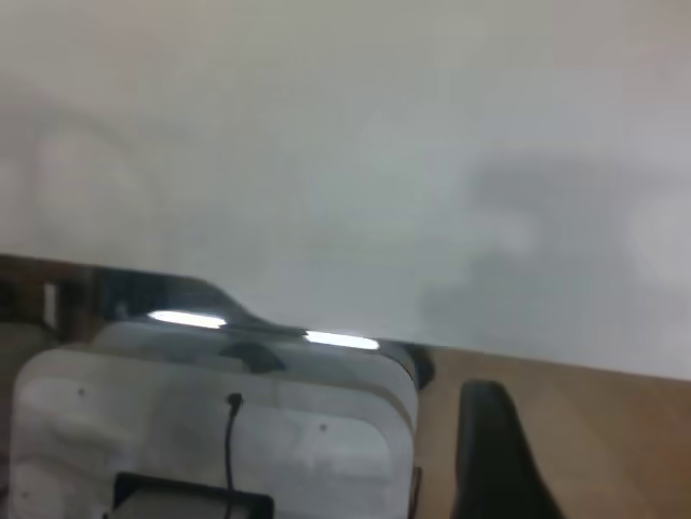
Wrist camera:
What's the depth to the spot at pixel (151, 269) (cm)? Round it. Answer: 46 cm.
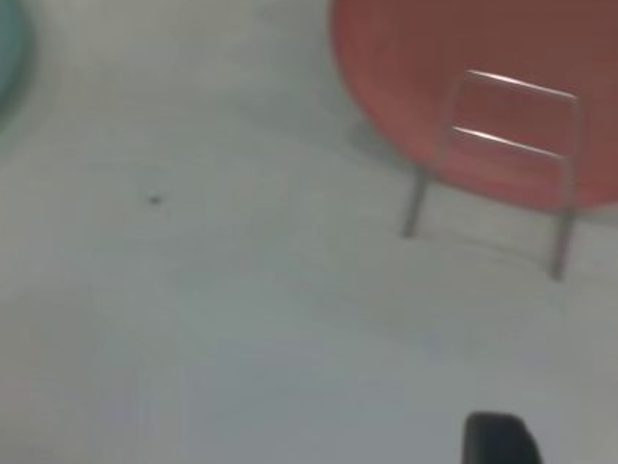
What's the depth to the spot at pixel (520, 215) (cm)? Round it. Answer: 52 cm.
